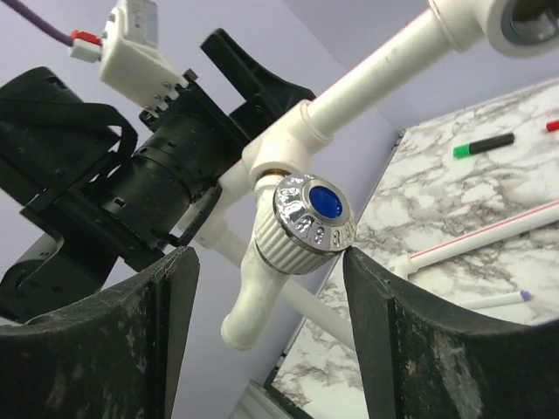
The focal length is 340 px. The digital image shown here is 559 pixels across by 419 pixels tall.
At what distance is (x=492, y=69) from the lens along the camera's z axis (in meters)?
0.680

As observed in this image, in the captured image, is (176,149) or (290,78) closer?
(176,149)

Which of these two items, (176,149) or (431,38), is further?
(176,149)

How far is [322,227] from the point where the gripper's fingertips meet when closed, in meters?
0.028

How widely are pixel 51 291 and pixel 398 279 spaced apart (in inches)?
8.69

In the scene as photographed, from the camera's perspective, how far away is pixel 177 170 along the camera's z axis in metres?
0.239

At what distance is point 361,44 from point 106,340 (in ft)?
2.816

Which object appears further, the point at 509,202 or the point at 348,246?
the point at 509,202

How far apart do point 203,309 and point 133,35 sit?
530 mm

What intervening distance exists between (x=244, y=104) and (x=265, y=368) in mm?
622

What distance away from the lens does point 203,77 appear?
2.221 ft

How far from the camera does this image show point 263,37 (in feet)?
2.484

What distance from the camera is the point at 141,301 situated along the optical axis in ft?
0.302

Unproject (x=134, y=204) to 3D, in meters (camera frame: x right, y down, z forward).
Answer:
(-0.094, -0.005, 0.217)

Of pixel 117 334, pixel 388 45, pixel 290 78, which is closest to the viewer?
pixel 117 334

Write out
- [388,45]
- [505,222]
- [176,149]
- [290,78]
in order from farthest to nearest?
[290,78]
[505,222]
[176,149]
[388,45]

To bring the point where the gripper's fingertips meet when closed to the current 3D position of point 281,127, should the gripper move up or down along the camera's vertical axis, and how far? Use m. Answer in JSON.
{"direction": "up", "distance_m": 0.074}

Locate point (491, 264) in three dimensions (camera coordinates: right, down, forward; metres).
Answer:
(0.301, 0.076, 0.488)

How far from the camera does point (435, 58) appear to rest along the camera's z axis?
164 mm

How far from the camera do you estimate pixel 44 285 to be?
21.7 cm

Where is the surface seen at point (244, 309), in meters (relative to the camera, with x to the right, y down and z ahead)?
(-0.018, 0.046, 0.162)

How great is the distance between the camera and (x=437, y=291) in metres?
0.526

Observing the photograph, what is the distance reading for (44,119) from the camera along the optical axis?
190 mm

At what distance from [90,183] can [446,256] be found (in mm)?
501

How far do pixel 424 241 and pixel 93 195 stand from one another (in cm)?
54.7

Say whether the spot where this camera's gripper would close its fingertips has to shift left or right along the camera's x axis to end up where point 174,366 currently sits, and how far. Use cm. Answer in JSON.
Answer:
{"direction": "left", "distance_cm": 3.2}

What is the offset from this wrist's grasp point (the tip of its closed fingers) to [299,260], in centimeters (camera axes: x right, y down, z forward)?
(1.3, 0.0, -1.0)
